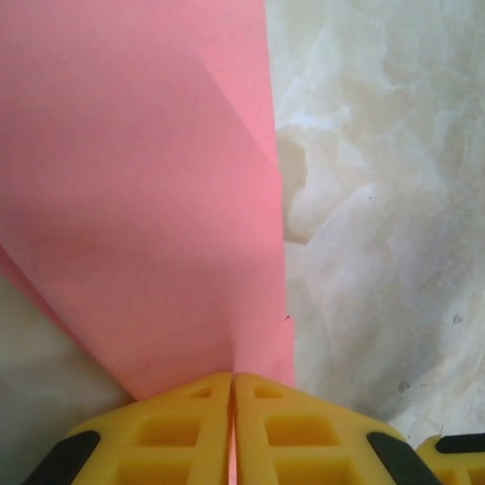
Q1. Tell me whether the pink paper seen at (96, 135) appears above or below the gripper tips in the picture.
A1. above

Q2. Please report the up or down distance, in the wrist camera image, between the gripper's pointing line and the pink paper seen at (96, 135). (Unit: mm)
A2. 60 up

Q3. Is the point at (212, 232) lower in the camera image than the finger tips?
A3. no

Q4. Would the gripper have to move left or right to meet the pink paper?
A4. left

